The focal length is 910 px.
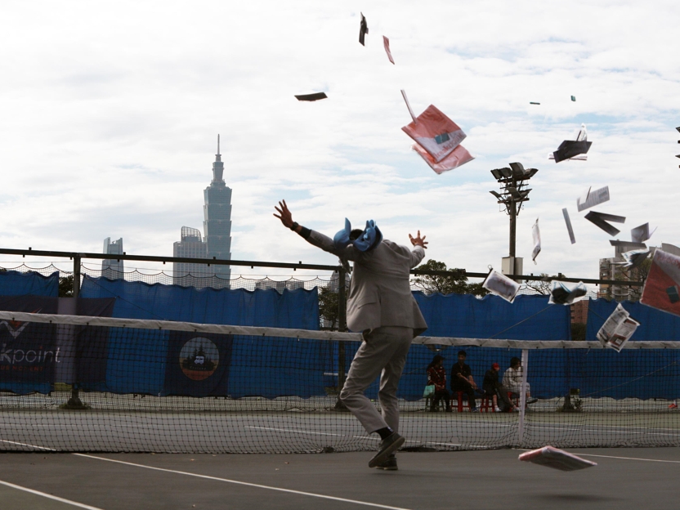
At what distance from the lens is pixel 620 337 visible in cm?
964

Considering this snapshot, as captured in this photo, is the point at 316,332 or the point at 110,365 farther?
the point at 110,365

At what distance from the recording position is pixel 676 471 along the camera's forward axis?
7054 mm

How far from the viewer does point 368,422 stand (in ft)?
22.9

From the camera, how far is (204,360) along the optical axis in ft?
50.6

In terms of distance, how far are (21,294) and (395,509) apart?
11960 mm

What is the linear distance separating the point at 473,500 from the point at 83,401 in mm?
10708

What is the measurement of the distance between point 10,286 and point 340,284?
19.2 feet

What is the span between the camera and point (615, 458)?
819cm

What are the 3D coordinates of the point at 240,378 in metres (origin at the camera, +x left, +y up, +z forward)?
(1.69, -2.10, 15.59)

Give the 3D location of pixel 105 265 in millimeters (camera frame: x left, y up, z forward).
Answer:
(4076, -178, 15924)

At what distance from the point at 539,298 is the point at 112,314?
28.4 feet

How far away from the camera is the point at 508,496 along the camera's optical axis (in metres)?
5.52

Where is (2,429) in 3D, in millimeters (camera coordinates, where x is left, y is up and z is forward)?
(3747, -1939, 10166)

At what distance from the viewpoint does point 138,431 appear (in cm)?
1031

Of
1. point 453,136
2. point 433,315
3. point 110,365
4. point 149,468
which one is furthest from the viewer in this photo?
point 433,315

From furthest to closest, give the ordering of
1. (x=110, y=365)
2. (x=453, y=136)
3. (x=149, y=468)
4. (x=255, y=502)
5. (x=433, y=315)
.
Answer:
(x=433, y=315) > (x=110, y=365) > (x=453, y=136) > (x=149, y=468) > (x=255, y=502)

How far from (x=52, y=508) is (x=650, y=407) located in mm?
15652

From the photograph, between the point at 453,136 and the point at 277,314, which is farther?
the point at 277,314

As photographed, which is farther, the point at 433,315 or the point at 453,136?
the point at 433,315

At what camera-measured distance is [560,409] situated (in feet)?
56.8

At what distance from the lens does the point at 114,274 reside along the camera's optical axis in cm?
1610

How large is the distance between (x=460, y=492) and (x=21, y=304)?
1141 centimetres
